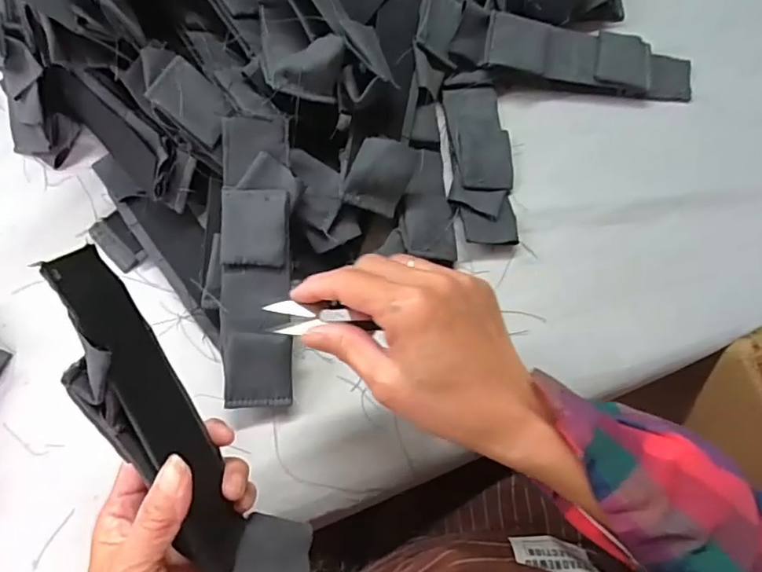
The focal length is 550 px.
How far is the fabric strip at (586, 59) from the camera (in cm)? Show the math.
Endpoints: (456, 35), (689, 81)
Physical size ~ 20.6 cm
Size in the image = sqrt((689 - 456)**2 + (81 - 35)**2) = 237 px
Distance = focal length * physical size / size in the image = 550 * 20.6 / 237 = 47.8 cm
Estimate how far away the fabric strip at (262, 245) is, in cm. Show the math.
Endpoints: (258, 118), (255, 407)
Physical size ~ 20.0 cm
Size in the image = sqrt((258 - 255)**2 + (407 - 118)**2) = 289 px
Distance = focal length * physical size / size in the image = 550 * 20.0 / 289 = 38.1 cm
